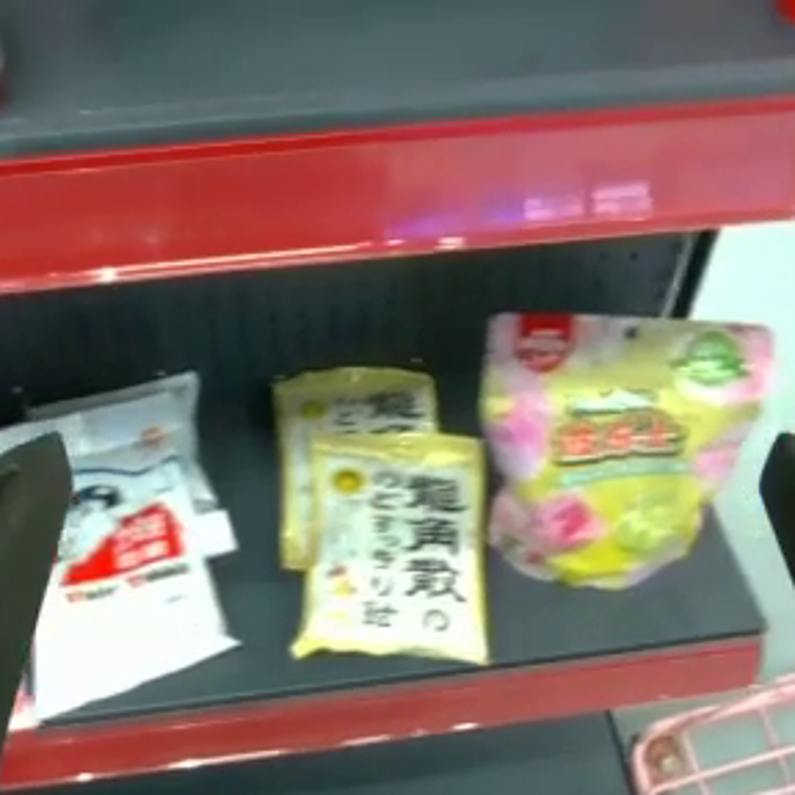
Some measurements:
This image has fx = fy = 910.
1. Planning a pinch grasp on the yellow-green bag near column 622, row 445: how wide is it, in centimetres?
About 15.8 centimetres.
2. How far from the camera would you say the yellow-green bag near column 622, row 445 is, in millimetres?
I'd say 590 millimetres.
